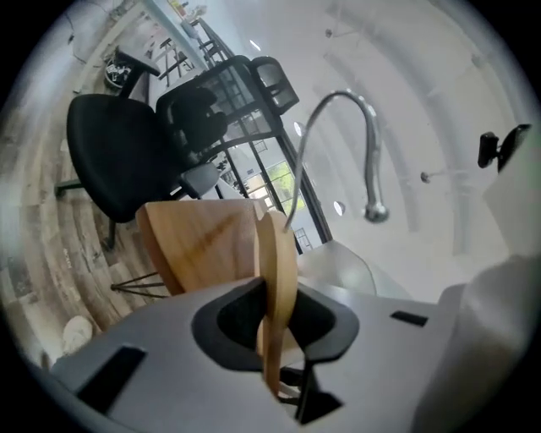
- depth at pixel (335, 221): 636 centimeters
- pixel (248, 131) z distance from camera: 58 centimeters
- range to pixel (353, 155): 371 centimeters
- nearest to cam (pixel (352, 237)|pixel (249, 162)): Pixel (352, 237)
